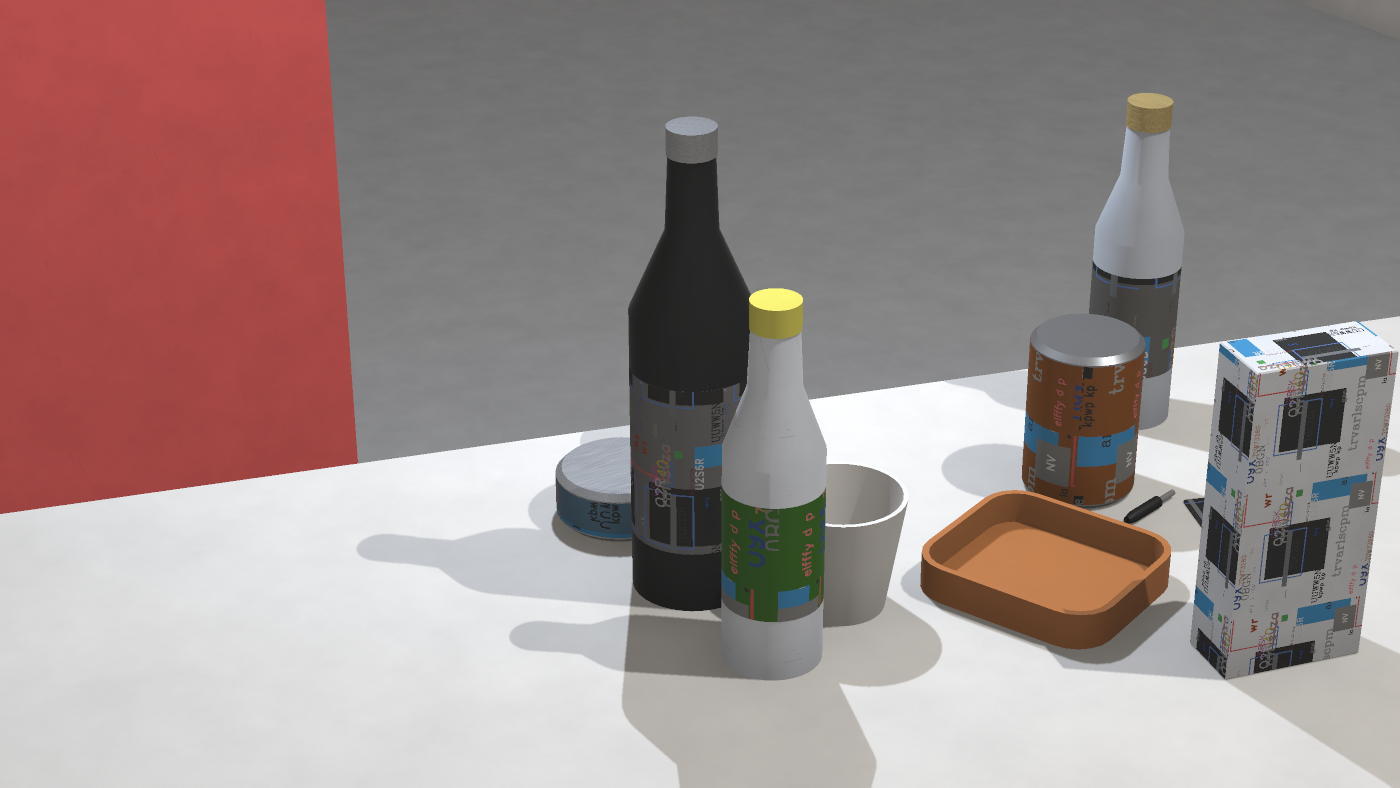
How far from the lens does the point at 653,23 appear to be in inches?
191.39

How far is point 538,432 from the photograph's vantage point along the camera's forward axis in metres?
3.37

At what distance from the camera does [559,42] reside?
15.632ft

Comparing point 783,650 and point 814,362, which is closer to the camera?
point 783,650

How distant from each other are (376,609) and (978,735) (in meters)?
0.38

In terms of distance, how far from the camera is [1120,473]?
5.467ft

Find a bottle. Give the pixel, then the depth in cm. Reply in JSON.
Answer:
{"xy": [1143, 249], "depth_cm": 171.0}

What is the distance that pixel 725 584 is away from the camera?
1485 millimetres

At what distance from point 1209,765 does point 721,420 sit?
0.34 m

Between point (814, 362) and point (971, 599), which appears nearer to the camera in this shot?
point (971, 599)

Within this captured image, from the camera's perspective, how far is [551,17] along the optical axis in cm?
489.4

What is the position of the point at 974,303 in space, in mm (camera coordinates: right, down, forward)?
(400, -132, 3730)

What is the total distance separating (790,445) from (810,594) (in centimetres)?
10.0

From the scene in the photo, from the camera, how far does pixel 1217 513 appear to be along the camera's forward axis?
1.47m

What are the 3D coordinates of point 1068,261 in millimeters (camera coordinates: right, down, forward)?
(557, -200, 3864)

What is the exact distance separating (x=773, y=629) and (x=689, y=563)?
3.58 inches

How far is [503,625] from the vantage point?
60.92 inches

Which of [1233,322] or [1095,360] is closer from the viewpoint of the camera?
[1095,360]
